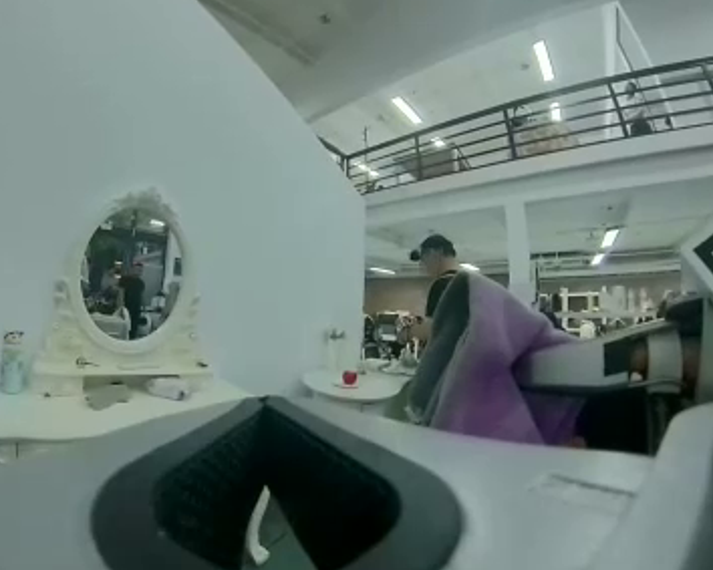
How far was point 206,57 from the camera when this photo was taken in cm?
125.2

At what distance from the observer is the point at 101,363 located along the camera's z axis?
2.919 ft

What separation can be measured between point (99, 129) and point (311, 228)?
4.483ft

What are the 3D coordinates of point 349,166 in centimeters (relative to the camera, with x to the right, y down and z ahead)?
(-4.9, -193.6, 484.8)

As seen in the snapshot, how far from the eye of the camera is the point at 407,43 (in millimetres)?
3952

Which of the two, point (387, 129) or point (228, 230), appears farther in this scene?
point (387, 129)

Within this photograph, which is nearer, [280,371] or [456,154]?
[280,371]

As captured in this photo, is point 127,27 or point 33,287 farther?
point 127,27

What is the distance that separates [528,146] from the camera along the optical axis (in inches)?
140.53

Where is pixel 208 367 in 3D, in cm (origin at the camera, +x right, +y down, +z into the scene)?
(-64.6, 39.3, 124.8)

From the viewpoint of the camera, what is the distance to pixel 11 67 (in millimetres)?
470

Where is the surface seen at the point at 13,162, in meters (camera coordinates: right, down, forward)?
(-1.165, -0.426, 0.560)

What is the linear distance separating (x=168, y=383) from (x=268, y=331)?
2.322ft

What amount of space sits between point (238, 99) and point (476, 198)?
10.225 ft

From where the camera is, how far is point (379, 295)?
5587 millimetres

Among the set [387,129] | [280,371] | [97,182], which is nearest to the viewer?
[97,182]

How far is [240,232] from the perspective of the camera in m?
1.476

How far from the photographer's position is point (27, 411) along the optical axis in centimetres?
52.2

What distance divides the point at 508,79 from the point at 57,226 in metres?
5.861

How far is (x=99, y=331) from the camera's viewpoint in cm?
89.5

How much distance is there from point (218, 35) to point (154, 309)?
1.631 metres

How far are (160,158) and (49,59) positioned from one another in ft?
2.184

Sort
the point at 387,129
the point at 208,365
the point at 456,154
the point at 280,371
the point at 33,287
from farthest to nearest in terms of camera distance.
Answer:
1. the point at 387,129
2. the point at 456,154
3. the point at 280,371
4. the point at 208,365
5. the point at 33,287
